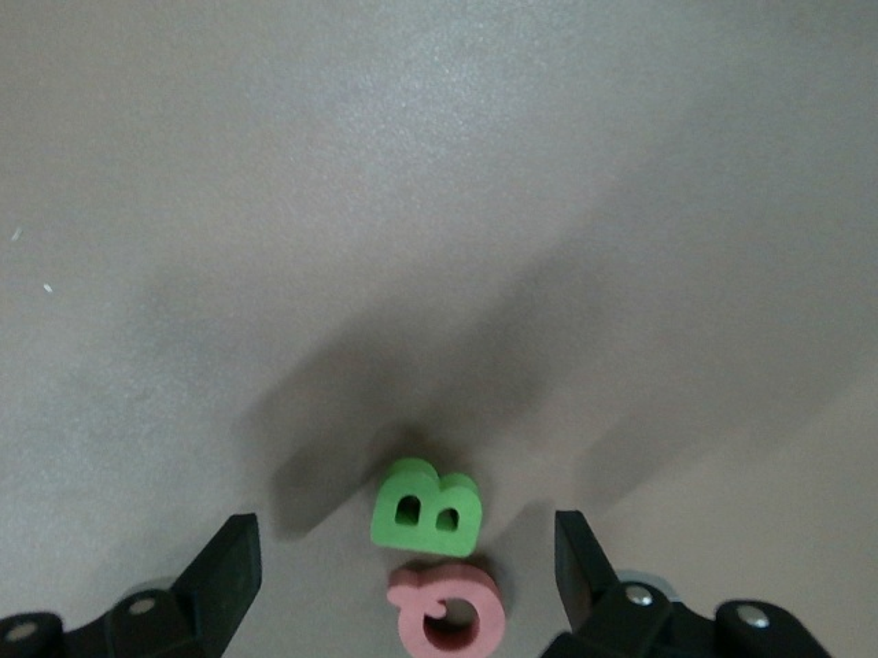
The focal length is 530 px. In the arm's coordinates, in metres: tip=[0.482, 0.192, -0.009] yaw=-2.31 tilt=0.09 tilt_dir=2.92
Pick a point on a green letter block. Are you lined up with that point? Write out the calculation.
Green letter block: at (428, 513)
Going straight down, the gripper lands at: (407, 524)
Error right in the picture ≈ 0.007 m
Error up in the picture ≈ 0.010 m
Picture right, in the arm's axes = (cos(yaw), sin(yaw)) = (cos(-2.31), sin(-2.31)) = (-0.674, -0.739)
Picture up, in the arm's axes = (-sin(yaw), cos(yaw)) = (0.739, -0.674)
Move = error right × picture right + error up × picture up = 0.007 × (-0.674, -0.739) + 0.010 × (0.739, -0.674) = (0.003, -0.012) m
New position = tip + move = (0.482, 0.192) + (0.003, -0.012) = (0.485, 0.180) m
Distance to move = √(0.003² + (-0.012)²) = 0.012 m
Lined up (within 0.02 m)? 0.012 < 0.02, so yes
